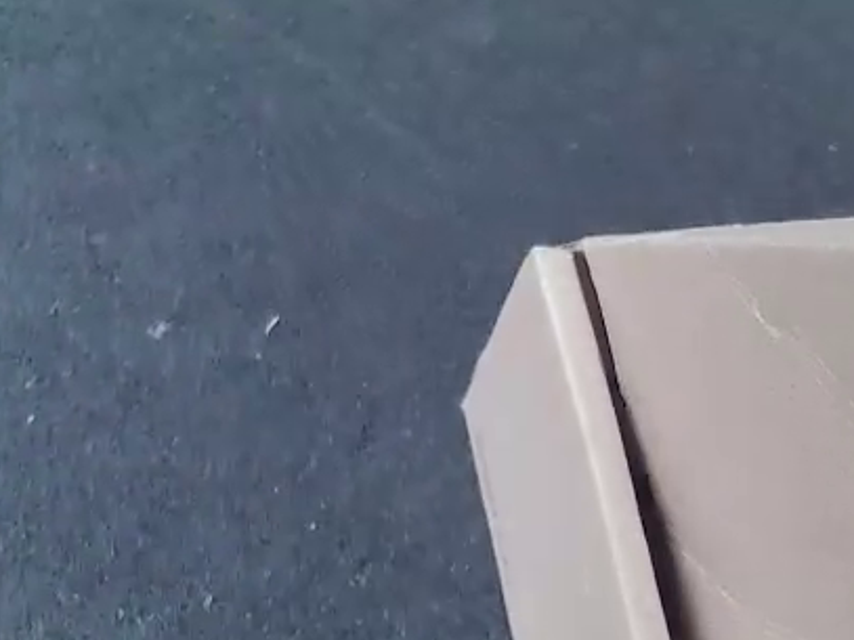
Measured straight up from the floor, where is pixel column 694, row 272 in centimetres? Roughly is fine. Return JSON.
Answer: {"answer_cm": 11}
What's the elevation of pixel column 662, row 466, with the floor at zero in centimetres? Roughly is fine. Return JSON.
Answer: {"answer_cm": 9}
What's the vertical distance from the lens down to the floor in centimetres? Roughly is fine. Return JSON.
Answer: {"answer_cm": 25}
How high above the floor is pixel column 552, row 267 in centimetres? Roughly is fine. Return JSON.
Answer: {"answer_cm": 9}
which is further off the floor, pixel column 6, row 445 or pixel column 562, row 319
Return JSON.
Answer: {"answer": "pixel column 562, row 319"}
